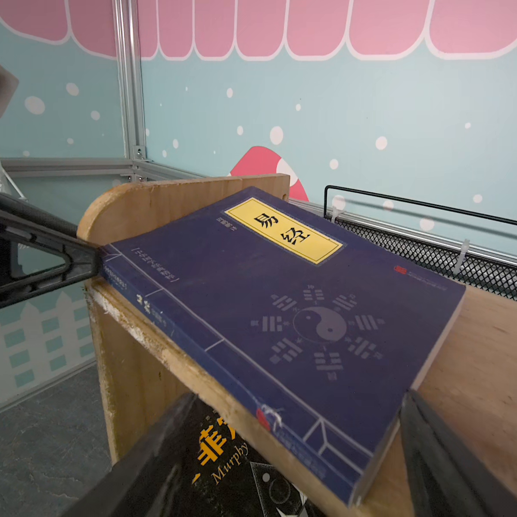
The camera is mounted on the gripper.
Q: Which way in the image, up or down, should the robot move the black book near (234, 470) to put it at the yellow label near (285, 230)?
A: up
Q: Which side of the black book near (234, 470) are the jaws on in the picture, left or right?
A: right
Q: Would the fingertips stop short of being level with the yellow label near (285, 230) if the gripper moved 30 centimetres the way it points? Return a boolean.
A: false
